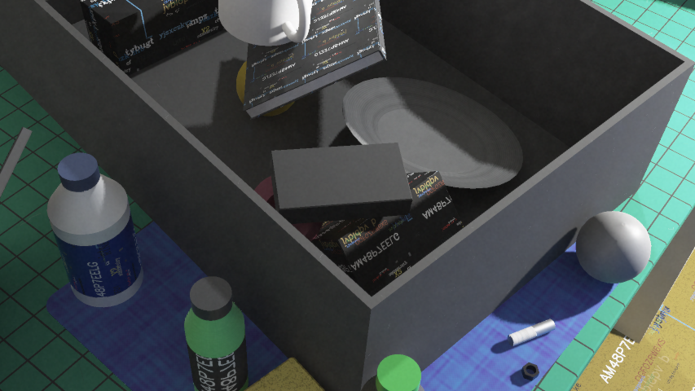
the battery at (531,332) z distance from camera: 75.0 centimetres
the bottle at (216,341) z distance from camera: 62.9 centimetres
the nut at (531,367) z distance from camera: 73.5 centimetres
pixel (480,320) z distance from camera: 76.3 centimetres
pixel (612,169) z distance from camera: 77.3 centimetres
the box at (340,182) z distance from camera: 70.1 centimetres
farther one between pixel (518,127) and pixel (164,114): pixel (518,127)
